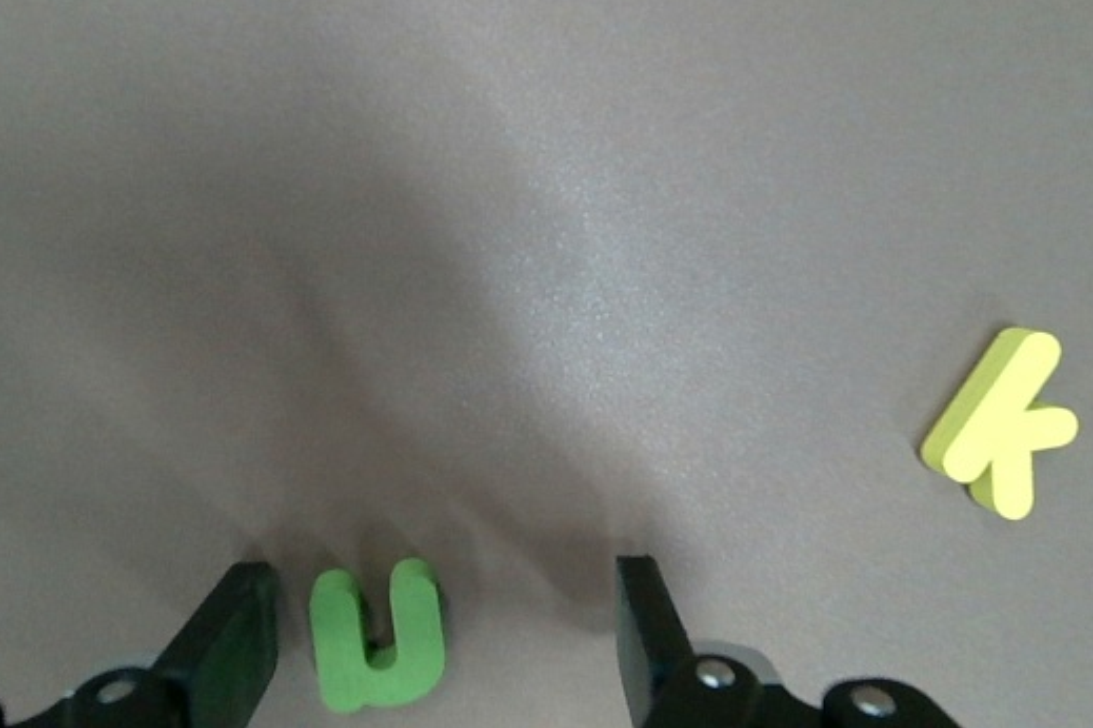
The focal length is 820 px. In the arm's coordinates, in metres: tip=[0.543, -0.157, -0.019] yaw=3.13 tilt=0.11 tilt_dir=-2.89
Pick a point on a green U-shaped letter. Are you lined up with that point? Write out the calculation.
Green U-shaped letter: at (361, 676)
Where the gripper would land: (445, 592)
Offset right in the image ≈ -0.017 m
Offset up in the image ≈ -0.007 m
Image right, in the arm's axes = (cos(yaw), sin(yaw)) = (cos(3.13), sin(3.13)) = (-1.000, 0.012)
Image up, in the arm's axes = (-sin(yaw), cos(yaw)) = (-0.012, -1.000)
Move = offset right × image right + offset up × image up = -0.017 × (-1.000, 0.012) + (-0.007) × (-0.012, -1.000) = (0.017, 0.007) m
Goal = tip + move = (0.543, -0.157) + (0.017, 0.007) = (0.560, -0.150) m
Length of the move = √(0.017² + 0.007²) = 0.018 m
Lined up (within 0.02 m)? 0.018 < 0.02, so yes
